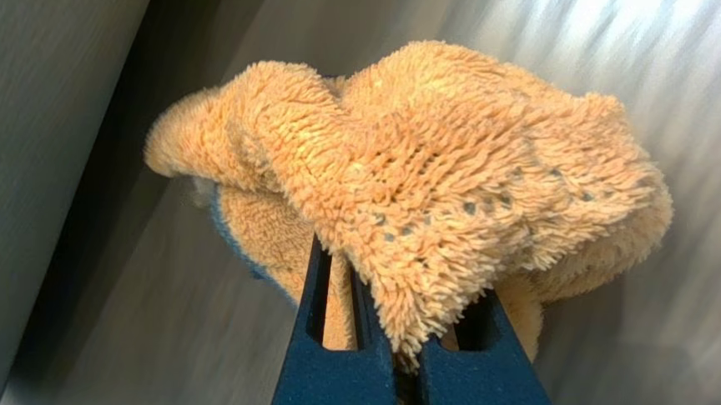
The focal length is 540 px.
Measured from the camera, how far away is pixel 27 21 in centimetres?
12.4

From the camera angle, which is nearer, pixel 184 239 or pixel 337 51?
pixel 337 51

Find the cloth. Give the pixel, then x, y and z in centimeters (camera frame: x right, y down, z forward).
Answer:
(423, 184), at (1.0, -0.3, 8.8)

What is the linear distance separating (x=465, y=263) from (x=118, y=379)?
0.674 ft

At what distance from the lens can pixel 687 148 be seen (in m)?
0.107

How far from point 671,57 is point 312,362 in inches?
3.61

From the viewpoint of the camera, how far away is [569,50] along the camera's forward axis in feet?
0.394

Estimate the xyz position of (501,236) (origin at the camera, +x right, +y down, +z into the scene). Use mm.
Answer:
(22, 5, 85)

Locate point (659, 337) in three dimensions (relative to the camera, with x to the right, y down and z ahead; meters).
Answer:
(0.060, 0.027, 0.109)

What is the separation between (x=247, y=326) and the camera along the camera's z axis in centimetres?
18.3

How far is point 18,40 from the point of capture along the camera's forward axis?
126 mm

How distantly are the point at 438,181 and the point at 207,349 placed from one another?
14.0cm

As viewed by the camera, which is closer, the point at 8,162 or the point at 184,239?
the point at 8,162

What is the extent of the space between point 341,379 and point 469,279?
25mm

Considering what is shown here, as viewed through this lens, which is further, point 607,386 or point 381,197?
point 607,386

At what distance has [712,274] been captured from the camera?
0.342 feet

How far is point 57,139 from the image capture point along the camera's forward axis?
15.7 cm

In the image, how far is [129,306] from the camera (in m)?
0.225
